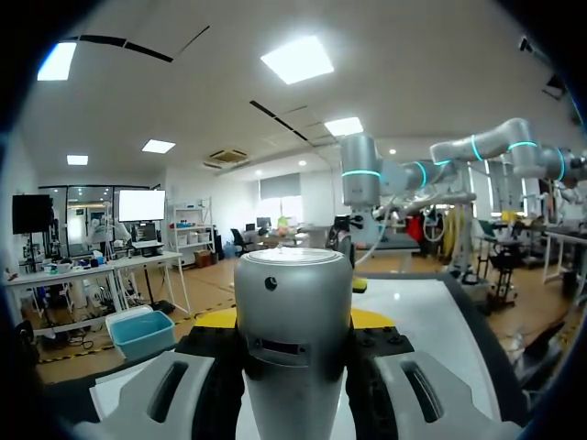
- how far is it the surface at <348, 93> to the surface at <268, 111>
Roughly is fine. Spell it out.
- one hundred eighteen centimetres
- how far is it the surface at <163, 133> to the surface at <440, 95>
Roughly is fine. Spell it out.
- four hundred thirty-two centimetres
- how far is it the surface at <406, 153> to the surface at <159, 147>
Roughly is fine. Spell it out.
- five hundred fifty-two centimetres
